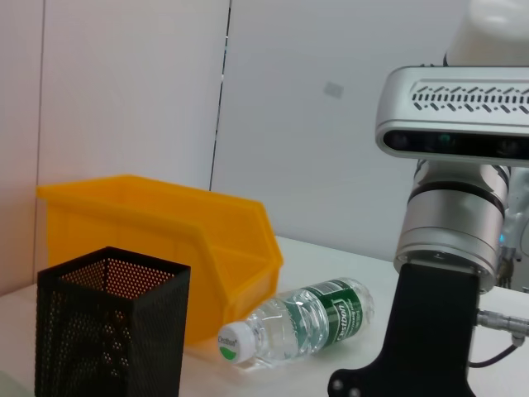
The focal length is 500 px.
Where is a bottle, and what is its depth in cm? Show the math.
Position in the image: (294, 322)
Edge pixels: (286, 292), (304, 356)
Apparent span = √((304 − 286)² + (356 − 292)²) = 66 px
Real span ≈ 5.8 cm
Depth = focal length × real span ÷ apparent span = 500 × 5.8 ÷ 66 = 43.9 cm
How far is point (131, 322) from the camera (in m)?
0.302
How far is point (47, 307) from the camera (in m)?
0.320
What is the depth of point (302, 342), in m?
0.440
